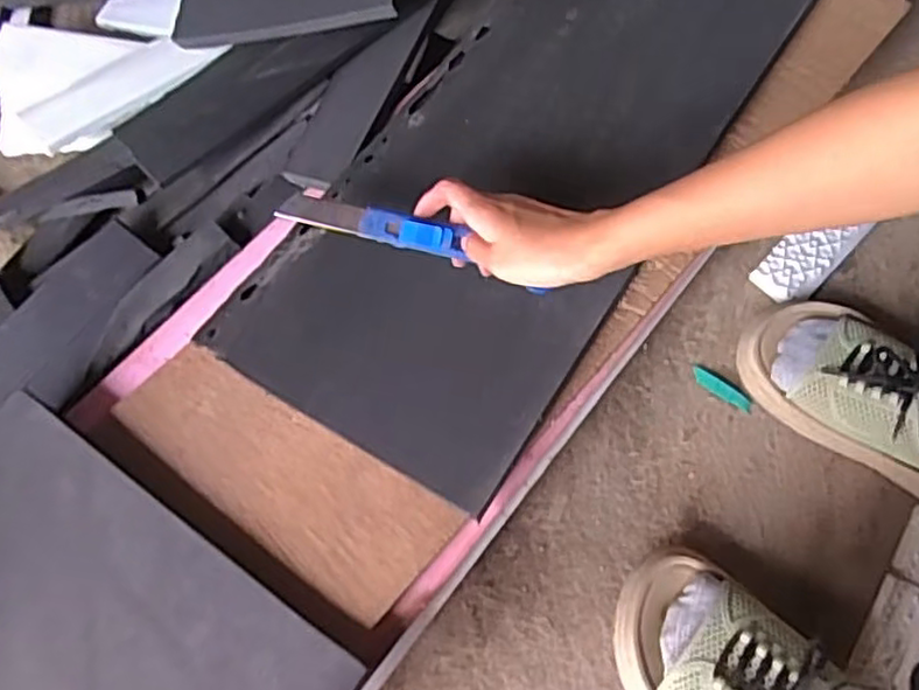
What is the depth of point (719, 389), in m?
0.61
